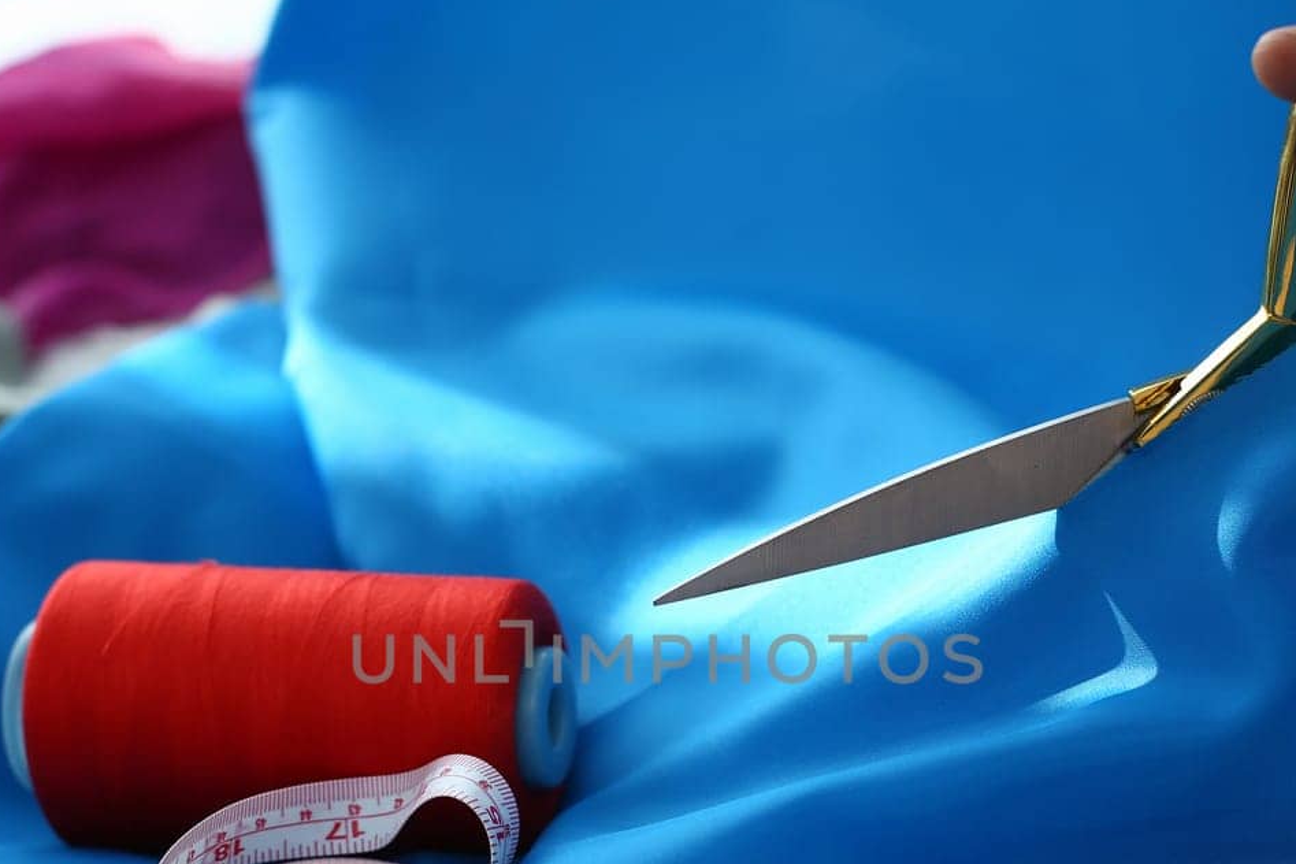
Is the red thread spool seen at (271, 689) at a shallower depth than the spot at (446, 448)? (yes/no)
yes
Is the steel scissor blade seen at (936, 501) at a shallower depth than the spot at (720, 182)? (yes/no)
yes
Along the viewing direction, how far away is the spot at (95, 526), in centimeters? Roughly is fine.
~66 centimeters
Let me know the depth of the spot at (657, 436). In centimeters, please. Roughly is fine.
~66 centimeters
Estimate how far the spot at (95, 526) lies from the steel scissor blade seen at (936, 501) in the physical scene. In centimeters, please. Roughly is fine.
~23 centimeters
